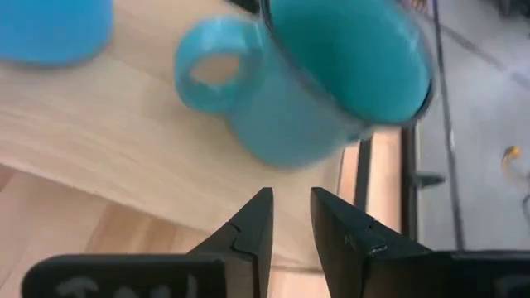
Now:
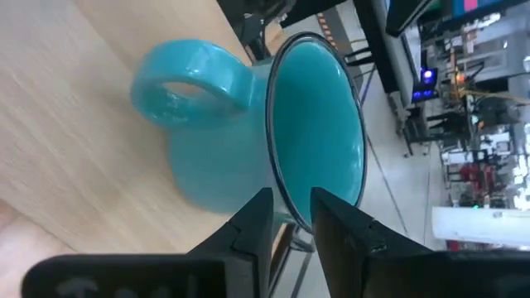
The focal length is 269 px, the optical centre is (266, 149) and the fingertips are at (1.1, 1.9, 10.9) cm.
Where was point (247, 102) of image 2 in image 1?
[260, 47]
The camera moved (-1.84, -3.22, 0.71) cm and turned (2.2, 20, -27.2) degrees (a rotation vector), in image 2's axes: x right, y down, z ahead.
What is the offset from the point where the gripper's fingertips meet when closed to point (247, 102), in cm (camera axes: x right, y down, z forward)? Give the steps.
Match in image 1: (260, 47)
Lens distortion: small
Corrected for the turn = (260, 47) rotated by (-2.2, -20, 27.2) degrees = (214, 41)
Shift in y = 41 - 102 = -61 px
Pixels from centre = 41 - 149 = -108 px
Depth = (focal length · move down - pixels from centre · move ahead) / shift = (269 · (-3.22) - (-108) · 0.71) / (-61) = (-866.18 - (-76.68)) / (-61) = -789.5 / (-61) = 12.9 cm
Right of the camera = (x - centre x) · depth / focal length = (247 - 266) · 12.9 / 269 = -0.9 cm
Down from the camera = (y - centre y) · depth / focal length = (102 - 149) · 12.9 / 269 = -2.3 cm
Offset = (right, down, depth) - fingertips = (-0.9, -2.3, 12.9) - (1.1, 1.9, 10.9) = (-2.0, -4.2, 2.0) cm
Between the fingers? no
